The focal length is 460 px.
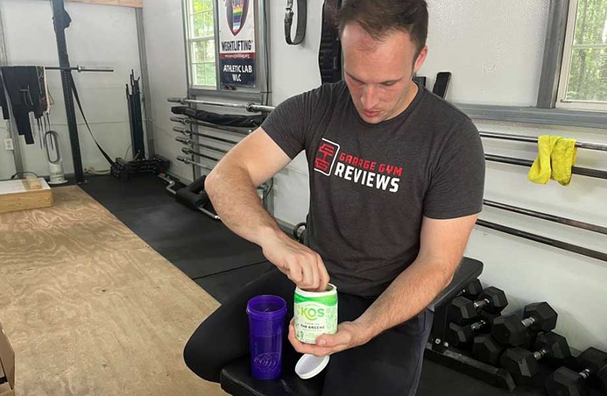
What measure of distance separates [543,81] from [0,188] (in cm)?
421

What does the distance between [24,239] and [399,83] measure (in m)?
3.12

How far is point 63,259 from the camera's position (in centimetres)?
295

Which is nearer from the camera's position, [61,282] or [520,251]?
[520,251]

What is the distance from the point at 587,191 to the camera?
1.82m

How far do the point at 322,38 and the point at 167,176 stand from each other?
3.05m

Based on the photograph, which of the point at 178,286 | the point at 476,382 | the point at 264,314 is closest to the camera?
the point at 264,314

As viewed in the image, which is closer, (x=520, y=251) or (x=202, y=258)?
(x=520, y=251)

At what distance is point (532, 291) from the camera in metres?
2.05

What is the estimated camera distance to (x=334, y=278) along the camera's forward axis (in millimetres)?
1323

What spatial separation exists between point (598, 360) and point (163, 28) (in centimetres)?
470

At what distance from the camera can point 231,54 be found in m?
3.77

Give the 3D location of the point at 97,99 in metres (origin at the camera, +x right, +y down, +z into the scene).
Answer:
(-2.34, -1.12, 5.29)

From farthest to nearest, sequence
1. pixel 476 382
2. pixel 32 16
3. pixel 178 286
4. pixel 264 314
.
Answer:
pixel 32 16 > pixel 178 286 > pixel 476 382 > pixel 264 314

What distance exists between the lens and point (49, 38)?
16.1 feet

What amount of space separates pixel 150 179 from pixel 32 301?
2892mm

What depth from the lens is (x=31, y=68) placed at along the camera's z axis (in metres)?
4.32

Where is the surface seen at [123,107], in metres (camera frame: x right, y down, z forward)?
(-2.12, -1.06, 5.46)

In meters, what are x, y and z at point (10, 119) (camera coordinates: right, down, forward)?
(-2.99, -0.80, 4.74)

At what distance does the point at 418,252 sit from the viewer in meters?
1.24

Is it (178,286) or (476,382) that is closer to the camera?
(476,382)

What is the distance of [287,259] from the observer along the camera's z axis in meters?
1.03

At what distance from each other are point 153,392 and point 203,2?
3498mm
